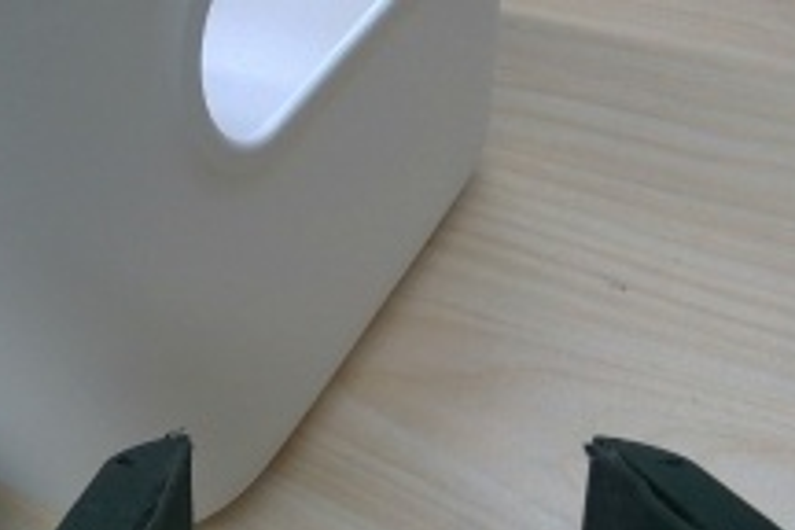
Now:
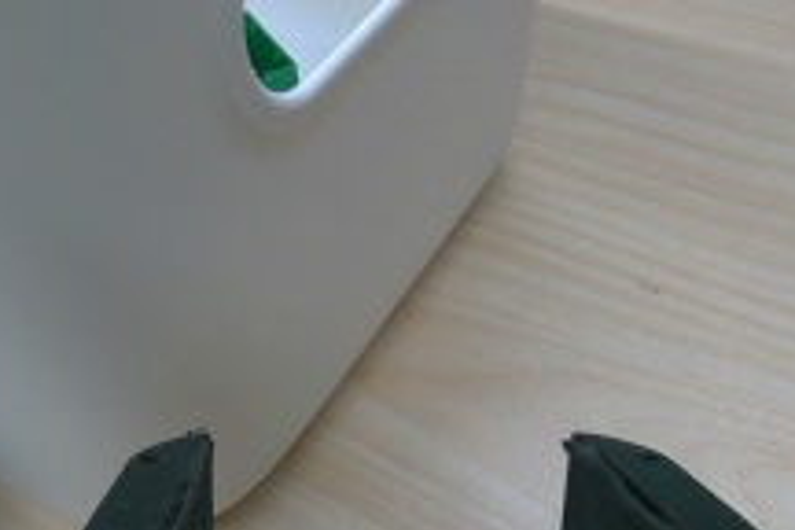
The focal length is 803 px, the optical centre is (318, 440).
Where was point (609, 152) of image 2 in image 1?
[579, 156]
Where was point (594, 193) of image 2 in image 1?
[564, 196]
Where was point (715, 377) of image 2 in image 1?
[678, 367]
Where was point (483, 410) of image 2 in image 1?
[461, 407]
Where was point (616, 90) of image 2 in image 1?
[586, 95]
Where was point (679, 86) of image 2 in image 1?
[646, 88]
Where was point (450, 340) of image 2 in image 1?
[429, 342]
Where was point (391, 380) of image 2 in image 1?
[375, 382]
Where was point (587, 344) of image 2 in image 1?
[557, 340]
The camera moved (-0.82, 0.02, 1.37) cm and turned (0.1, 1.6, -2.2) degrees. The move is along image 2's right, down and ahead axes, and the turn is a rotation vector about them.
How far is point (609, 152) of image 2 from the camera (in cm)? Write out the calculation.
Same point in image 1: (579, 156)
Lens distortion: small
With the camera's turn undone = (579, 156) rotated by (-0.1, -1.6, 2.2) degrees = (565, 170)
Parallax in x = 565 - 609 = -44 px
Pixels from centre = 565 - 318 = 247 px
Depth = (focal length * move right - pixels from centre * move ahead) / parallax = (803 * (-0.82) - 247 * 1.37) / (-44) = (-658.46 - 338.39) / (-44) = -996.85 / (-44) = 22.7 cm
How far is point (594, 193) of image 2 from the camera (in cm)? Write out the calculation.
Same point in image 1: (564, 196)
Lens distortion: small
With the camera's turn undone = (564, 196) rotated by (-0.1, -1.6, 2.2) degrees = (549, 209)
Parallax in x = 549 - 594 = -45 px
Pixels from centre = 549 - 318 = 231 px
Depth = (focal length * move right - pixels from centre * move ahead) / parallax = (803 * (-0.82) - 231 * 1.37) / (-45) = (-658.46 - 316.47) / (-45) = -974.93 / (-45) = 21.7 cm
